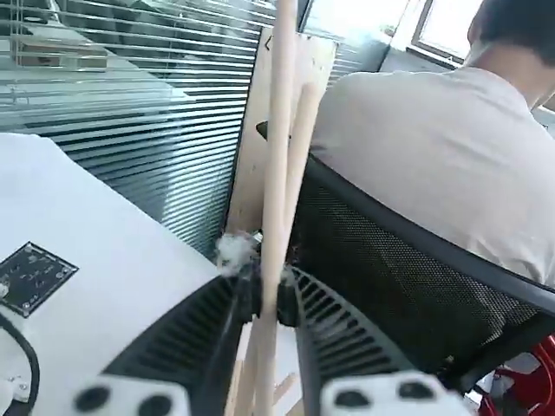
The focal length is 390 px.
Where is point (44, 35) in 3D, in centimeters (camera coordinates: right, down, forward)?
(-42.4, -30.9, 73.3)

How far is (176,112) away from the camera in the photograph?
1073 mm

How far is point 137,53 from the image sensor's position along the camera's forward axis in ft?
2.953

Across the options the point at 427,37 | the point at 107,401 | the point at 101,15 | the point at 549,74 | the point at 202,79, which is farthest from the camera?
the point at 427,37

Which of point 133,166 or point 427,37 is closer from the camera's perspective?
point 133,166

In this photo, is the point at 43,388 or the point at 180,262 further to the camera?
the point at 180,262

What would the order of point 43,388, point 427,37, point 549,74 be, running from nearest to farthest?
point 43,388 < point 549,74 < point 427,37

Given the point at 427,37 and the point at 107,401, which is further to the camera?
the point at 427,37

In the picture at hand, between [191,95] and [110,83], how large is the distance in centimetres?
25.2

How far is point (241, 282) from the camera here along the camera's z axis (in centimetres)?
12.0

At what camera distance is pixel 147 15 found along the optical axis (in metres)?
0.875

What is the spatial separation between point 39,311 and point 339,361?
45.0 cm

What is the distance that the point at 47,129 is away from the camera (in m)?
0.817

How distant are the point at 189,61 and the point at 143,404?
1.057 meters

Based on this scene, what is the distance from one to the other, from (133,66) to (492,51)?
72.7cm

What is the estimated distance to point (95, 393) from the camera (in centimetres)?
7.5

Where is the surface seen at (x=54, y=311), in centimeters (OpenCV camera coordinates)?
(-24.4, 12.2, 44.1)

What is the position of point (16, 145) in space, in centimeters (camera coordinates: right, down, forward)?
(-44.6, -9.9, 68.7)

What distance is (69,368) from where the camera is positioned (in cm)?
39.3

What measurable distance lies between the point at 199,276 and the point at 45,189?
284 millimetres

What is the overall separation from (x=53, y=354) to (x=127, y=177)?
686mm

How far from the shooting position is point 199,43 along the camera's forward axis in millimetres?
1029

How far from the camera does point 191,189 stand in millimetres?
1265
